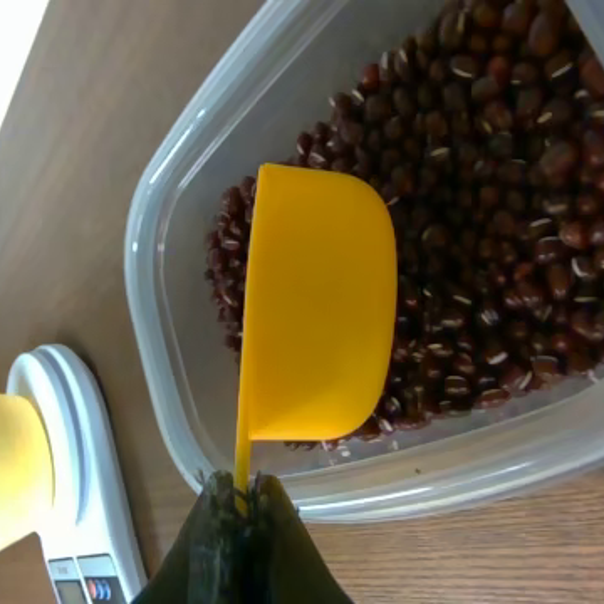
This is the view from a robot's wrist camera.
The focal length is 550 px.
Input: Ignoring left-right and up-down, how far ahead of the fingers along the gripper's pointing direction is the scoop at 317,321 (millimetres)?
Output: 19 millimetres.
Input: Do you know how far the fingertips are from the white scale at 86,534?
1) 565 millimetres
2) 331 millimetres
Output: 2
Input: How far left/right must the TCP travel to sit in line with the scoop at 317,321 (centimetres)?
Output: Right: 1.2 centimetres.
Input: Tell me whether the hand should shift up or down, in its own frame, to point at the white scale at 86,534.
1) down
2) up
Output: 1
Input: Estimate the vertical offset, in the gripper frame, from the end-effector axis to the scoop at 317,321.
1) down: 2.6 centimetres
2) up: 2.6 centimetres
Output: 2
